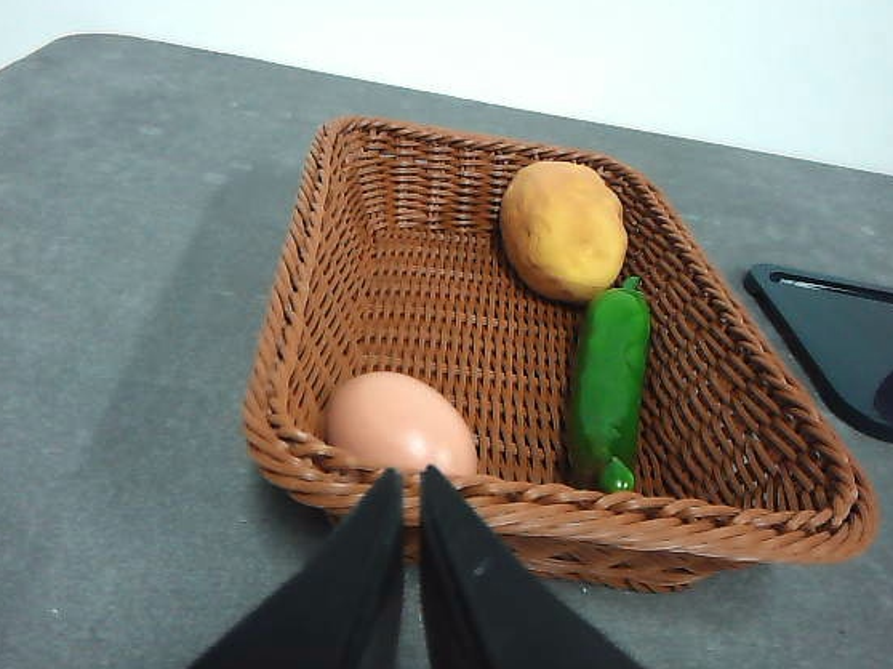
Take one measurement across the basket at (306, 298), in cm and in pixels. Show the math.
Physical span ≈ 19.9 cm
Edges: (273, 292), (832, 429)
Apparent span = √((832 − 273)² + (429 − 292)²) = 576 px
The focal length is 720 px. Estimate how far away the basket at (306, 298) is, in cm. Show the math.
Distance = focal length × physical span ÷ apparent span = 720 × 19.9 ÷ 576 = 24.9 cm
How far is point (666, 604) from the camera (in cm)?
25.6
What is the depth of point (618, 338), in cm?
32.1
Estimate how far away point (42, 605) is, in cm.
21.5
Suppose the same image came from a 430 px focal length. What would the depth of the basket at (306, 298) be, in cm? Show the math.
Distance = focal length × physical span ÷ apparent span = 430 × 19.9 ÷ 576 = 14.9 cm
